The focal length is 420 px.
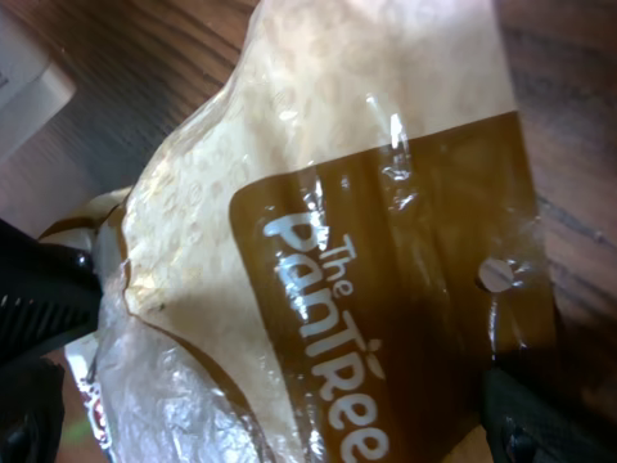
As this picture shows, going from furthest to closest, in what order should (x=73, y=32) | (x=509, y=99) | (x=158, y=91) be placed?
1. (x=73, y=32)
2. (x=158, y=91)
3. (x=509, y=99)

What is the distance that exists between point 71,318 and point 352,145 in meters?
0.13

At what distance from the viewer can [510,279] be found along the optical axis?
9.3 centimetres

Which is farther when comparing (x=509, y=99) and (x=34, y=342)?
(x=34, y=342)

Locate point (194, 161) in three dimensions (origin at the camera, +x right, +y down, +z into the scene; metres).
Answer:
(-0.033, -0.020, 0.119)

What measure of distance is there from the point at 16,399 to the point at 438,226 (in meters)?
0.09

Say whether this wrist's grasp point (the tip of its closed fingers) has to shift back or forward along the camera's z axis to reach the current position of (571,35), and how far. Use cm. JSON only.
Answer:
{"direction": "back", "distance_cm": 1.7}

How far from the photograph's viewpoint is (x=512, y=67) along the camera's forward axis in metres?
0.08

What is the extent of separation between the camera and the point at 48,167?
0.20 meters

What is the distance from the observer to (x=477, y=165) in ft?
0.30

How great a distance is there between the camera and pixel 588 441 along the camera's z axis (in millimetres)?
66

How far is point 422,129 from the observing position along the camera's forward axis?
0.308 ft

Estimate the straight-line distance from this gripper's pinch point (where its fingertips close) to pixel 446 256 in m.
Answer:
0.05

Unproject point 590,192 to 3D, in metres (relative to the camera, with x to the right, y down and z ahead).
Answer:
(0.053, -0.007, 0.081)

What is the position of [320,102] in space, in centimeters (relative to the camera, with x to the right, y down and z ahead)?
(0.3, -3.1, 9.9)

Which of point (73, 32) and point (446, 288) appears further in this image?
point (73, 32)

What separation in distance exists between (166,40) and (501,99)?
107 millimetres

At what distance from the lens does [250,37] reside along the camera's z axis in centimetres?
11.0

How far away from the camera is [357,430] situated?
0.10 meters

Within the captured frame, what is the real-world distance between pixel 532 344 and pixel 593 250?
0.02 metres

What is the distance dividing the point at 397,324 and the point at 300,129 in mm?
52

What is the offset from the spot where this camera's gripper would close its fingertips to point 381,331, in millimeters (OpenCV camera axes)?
(23, -12, 2)

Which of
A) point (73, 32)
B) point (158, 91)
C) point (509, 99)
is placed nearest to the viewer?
point (509, 99)

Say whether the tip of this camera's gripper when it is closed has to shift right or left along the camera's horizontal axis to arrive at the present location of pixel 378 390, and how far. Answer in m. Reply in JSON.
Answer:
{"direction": "right", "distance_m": 0.022}

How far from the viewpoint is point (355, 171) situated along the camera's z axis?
98 millimetres

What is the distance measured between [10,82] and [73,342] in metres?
0.11

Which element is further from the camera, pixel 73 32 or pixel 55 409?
pixel 73 32
